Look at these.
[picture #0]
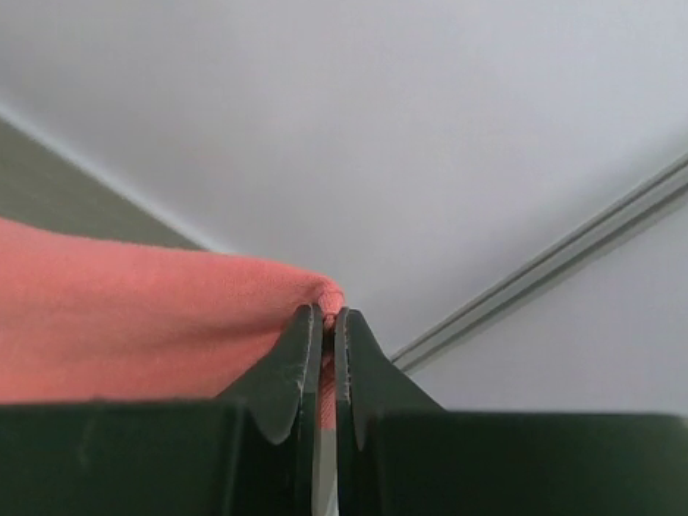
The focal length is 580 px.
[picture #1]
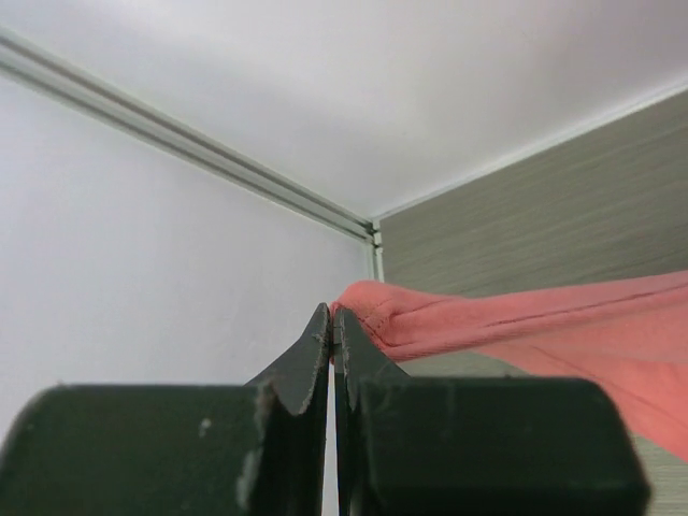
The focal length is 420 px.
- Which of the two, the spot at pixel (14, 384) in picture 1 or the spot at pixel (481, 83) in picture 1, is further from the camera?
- That would be the spot at pixel (481, 83) in picture 1.
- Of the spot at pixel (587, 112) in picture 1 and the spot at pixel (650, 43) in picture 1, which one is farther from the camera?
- That's the spot at pixel (587, 112) in picture 1.
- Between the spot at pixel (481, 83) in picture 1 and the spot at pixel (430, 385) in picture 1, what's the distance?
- 20.5 in or so.
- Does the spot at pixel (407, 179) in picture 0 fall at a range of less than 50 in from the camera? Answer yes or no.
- yes
